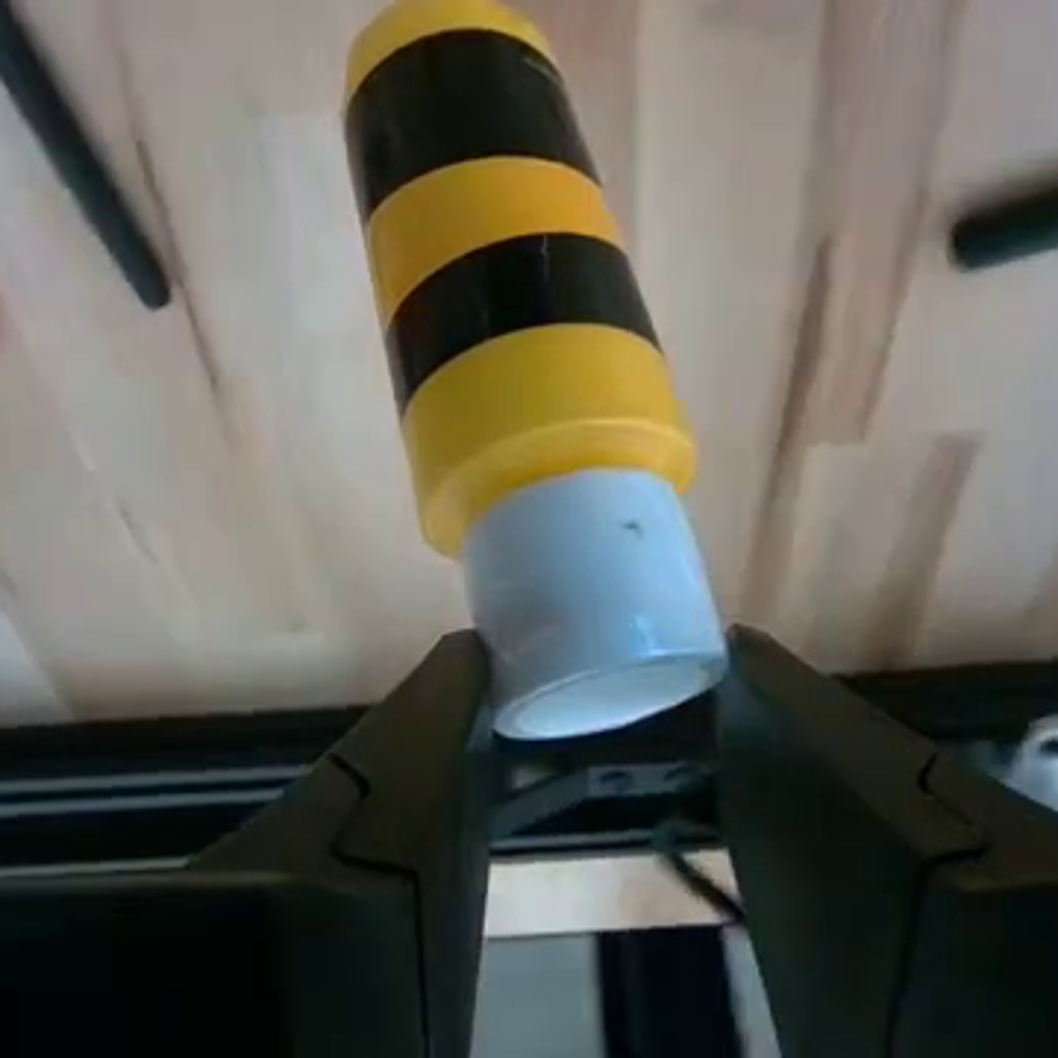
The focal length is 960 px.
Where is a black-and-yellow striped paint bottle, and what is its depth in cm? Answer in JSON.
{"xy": [530, 380], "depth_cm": 10.0}
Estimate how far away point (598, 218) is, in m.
0.11
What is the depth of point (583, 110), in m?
0.18
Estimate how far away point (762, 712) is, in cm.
8.5
